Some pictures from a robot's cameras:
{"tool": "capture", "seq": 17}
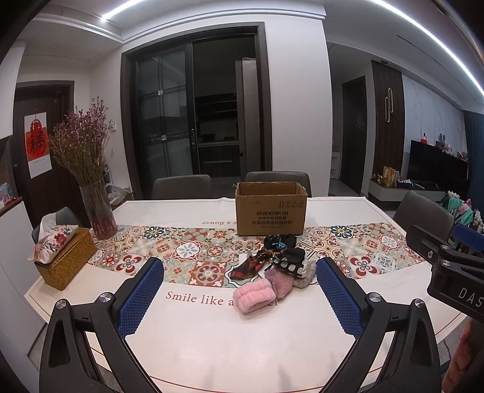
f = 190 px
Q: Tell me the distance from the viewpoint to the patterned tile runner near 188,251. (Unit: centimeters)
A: 57.5
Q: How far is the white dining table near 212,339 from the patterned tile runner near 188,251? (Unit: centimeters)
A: 32.0
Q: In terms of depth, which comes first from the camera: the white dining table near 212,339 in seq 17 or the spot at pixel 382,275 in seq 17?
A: white dining table near 212,339 in seq 17
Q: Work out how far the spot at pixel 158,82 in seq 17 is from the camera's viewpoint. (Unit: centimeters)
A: 150.0
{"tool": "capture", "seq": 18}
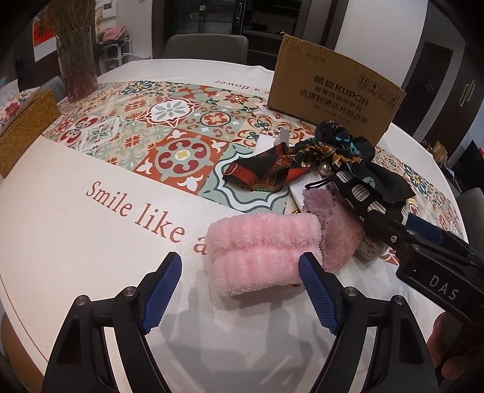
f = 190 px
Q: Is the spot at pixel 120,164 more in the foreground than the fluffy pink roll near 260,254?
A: No
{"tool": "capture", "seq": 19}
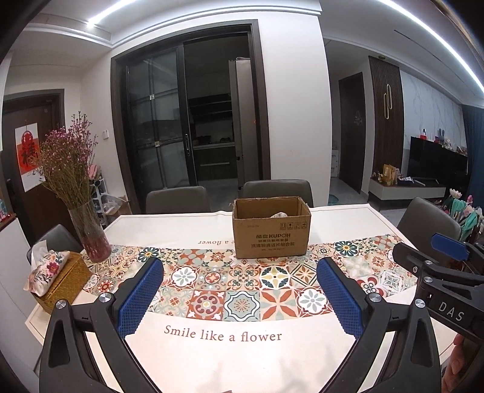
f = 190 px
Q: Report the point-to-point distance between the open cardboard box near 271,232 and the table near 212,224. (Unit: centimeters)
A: 35.5
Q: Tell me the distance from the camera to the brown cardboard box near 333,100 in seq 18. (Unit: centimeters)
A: 25.2
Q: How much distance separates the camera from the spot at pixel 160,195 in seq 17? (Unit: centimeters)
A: 102.1
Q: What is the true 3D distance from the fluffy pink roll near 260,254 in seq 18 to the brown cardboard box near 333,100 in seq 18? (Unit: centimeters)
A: 29.3
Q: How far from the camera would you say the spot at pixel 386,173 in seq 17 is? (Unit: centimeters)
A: 207.4
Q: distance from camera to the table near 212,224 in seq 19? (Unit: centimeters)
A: 81.7
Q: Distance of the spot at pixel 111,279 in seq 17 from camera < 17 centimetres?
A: No
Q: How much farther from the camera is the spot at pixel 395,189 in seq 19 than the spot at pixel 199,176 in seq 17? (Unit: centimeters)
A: 92.2
